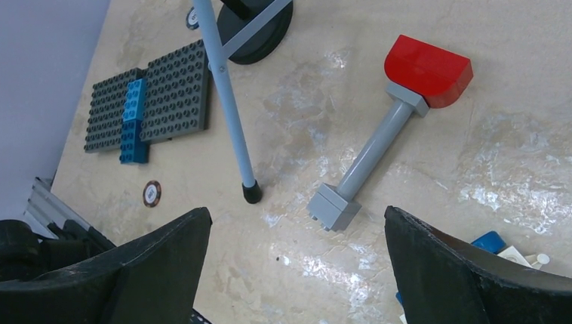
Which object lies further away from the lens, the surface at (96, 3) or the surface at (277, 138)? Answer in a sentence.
The surface at (96, 3) sits farther back.
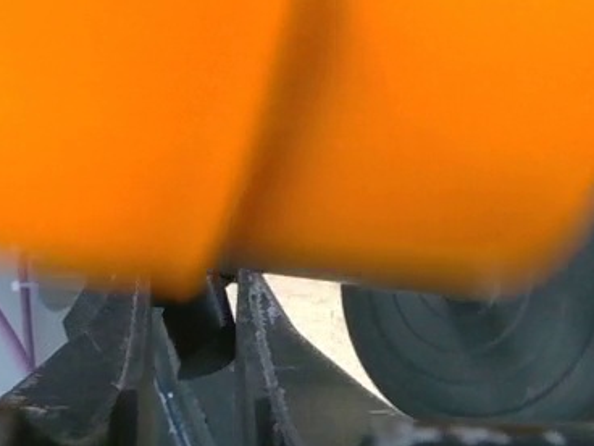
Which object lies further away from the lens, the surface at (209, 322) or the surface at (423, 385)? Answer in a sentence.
The surface at (423, 385) sits farther back.
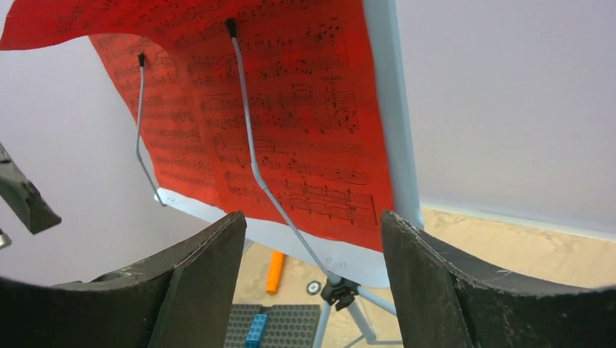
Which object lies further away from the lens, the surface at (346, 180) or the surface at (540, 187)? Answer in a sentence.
The surface at (540, 187) sits farther back.
